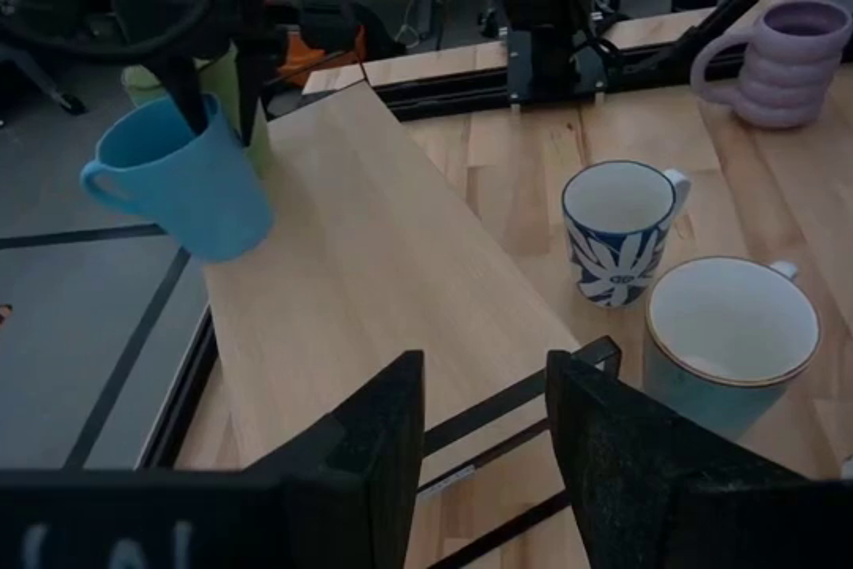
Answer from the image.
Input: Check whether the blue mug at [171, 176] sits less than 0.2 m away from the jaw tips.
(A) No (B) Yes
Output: (A) No
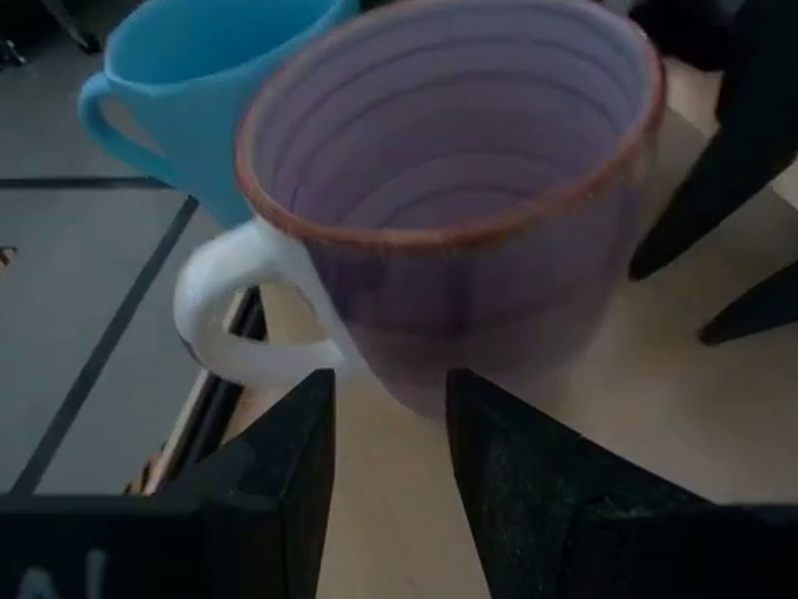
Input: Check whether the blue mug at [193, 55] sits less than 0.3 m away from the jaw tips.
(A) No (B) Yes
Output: (B) Yes
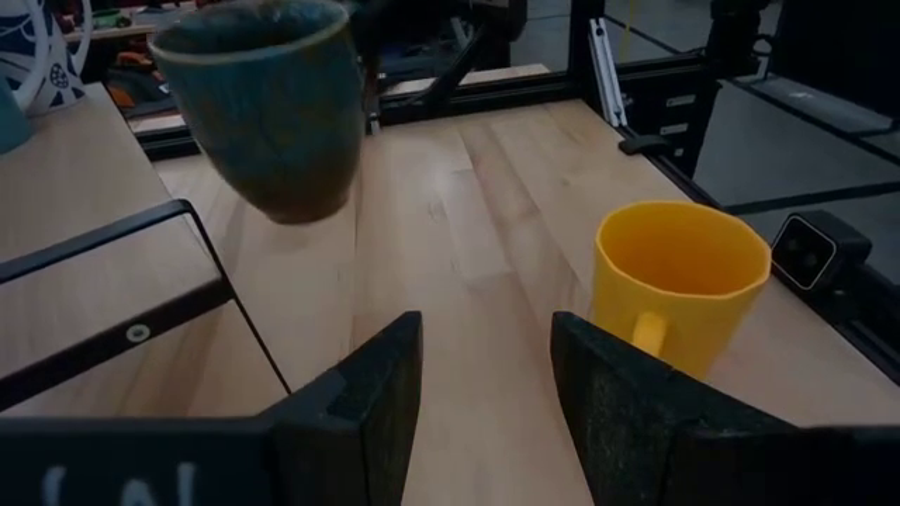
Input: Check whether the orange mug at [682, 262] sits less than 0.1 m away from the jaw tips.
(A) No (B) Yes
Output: (A) No
